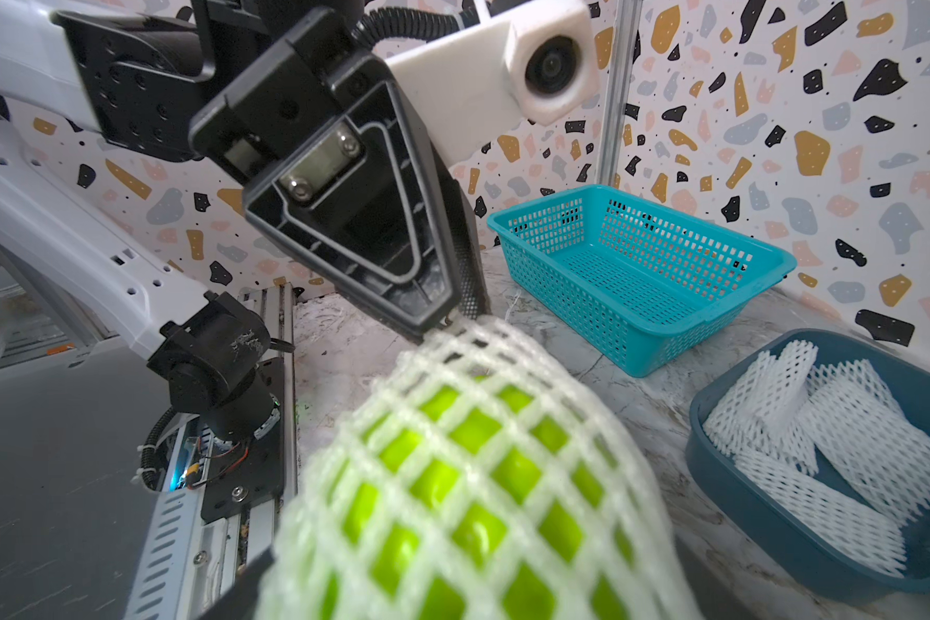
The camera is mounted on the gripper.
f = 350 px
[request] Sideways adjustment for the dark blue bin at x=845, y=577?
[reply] Looks like 0.24 m to the right.
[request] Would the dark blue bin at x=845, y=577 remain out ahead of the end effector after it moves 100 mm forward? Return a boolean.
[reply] false
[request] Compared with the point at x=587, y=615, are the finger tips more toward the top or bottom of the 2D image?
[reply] The finger tips are closer to the top edge than the point at x=587, y=615.
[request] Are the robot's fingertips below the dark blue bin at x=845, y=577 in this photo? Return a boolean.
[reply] False.
